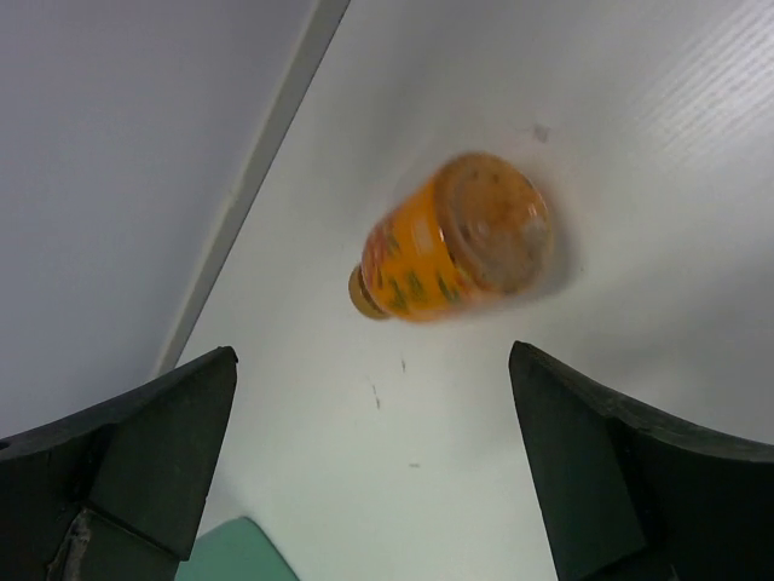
remaining gripper advance to the orange bottle located at [466, 242]? Around 2.2in
From the jaws, how far left or right is the orange bottle located at [466, 242]? 1.4in to the right
